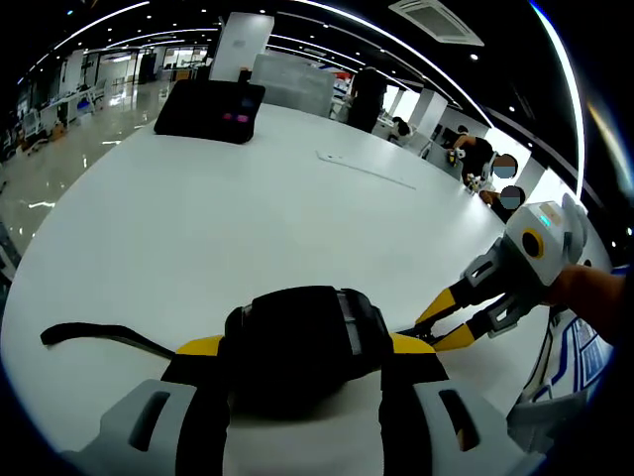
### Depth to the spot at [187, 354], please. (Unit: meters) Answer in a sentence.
The spot at [187, 354] sits 0.076 m from the camera.

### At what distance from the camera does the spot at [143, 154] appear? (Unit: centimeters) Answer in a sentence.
Seen from the camera, the spot at [143, 154] lies at a depth of 27.6 cm.

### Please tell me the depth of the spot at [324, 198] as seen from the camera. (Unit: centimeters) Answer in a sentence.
Along the camera's viewing axis, the spot at [324, 198] is 33.5 cm out.

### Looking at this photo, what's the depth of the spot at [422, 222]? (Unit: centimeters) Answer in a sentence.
The distance from the camera to the spot at [422, 222] is 41.2 cm.

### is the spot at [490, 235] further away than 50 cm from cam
yes

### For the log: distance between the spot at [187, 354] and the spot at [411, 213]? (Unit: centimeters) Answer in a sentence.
The vector from the spot at [187, 354] to the spot at [411, 213] has a length of 45.6 cm.

